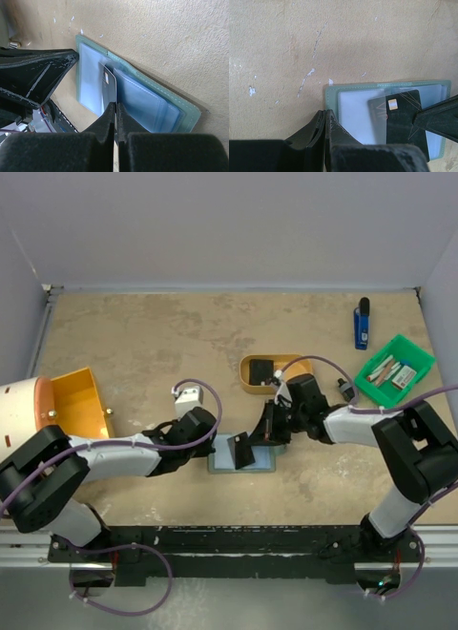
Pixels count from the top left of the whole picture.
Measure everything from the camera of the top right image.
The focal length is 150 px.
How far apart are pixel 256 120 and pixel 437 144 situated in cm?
22.5

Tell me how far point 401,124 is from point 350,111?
5.8 centimetres

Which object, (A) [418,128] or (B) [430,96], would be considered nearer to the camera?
(A) [418,128]

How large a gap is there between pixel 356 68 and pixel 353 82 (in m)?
0.01

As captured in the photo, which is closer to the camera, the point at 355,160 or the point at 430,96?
the point at 355,160

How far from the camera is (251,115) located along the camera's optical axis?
0.423 ft

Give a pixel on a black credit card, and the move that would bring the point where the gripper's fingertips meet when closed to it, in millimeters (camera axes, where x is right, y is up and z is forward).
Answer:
(401,122), offset (79, -13, 21)

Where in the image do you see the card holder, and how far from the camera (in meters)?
[352,87], 0.160 meters

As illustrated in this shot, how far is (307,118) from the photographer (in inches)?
5.78

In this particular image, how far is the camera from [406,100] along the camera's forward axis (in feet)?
0.55

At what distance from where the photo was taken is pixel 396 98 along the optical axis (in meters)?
0.17

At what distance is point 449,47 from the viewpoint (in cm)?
20.3

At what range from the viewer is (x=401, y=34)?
0.574ft

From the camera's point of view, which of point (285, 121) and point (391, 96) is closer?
point (285, 121)

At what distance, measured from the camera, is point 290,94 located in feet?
0.46

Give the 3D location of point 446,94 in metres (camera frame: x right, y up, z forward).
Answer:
(0.133, -0.011, 0.207)

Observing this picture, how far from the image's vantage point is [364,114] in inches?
6.47

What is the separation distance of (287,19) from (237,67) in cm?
5.9

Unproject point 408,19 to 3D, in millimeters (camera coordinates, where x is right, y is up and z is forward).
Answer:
(72, 74, 176)
